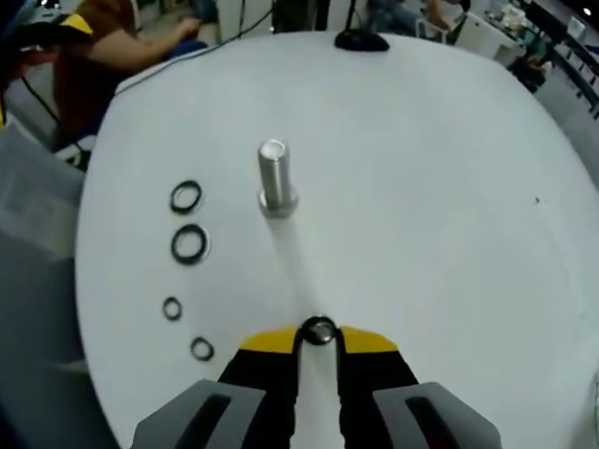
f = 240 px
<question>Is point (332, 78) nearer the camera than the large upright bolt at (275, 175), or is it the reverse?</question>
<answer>large upright bolt at (275, 175)</answer>
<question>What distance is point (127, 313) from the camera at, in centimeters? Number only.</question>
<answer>15.3</answer>
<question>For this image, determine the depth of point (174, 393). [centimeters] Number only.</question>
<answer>12.9</answer>
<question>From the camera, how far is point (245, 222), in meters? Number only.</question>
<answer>0.191</answer>
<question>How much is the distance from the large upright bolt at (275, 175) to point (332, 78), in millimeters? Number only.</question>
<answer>228</answer>
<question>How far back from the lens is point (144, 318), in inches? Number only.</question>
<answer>6.0</answer>
